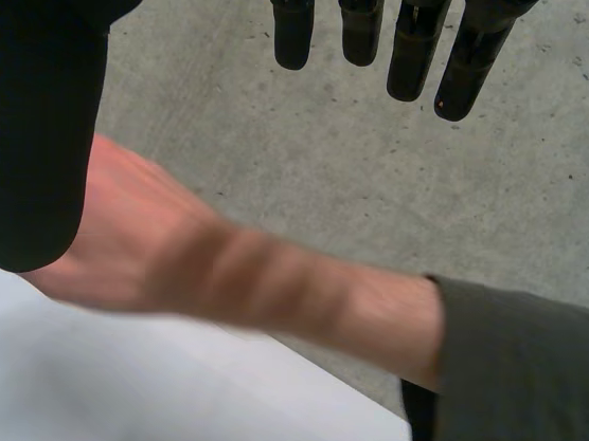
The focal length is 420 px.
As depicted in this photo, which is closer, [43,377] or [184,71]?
[43,377]

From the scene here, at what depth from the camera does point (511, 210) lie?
0.643 meters

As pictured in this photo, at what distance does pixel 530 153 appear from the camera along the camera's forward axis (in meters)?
0.627

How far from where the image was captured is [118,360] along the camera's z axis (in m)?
0.490

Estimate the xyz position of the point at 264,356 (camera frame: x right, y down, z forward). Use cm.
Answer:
(-4.8, 21.4, 65.8)

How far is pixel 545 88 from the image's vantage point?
2.000 feet

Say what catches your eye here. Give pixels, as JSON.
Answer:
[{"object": "dark sleeve", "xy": [524, 386]}]

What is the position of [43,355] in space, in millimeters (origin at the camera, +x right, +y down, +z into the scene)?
(-268, 145, 434)

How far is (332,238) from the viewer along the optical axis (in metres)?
0.684

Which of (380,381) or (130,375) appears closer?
(130,375)

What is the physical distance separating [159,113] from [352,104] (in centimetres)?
31.8

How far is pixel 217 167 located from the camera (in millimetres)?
688

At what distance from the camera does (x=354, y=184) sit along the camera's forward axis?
26.21 inches

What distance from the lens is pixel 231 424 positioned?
1.680ft

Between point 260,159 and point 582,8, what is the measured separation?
50.5 cm

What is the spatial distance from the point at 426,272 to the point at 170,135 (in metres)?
0.475

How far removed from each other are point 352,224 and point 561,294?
336 mm
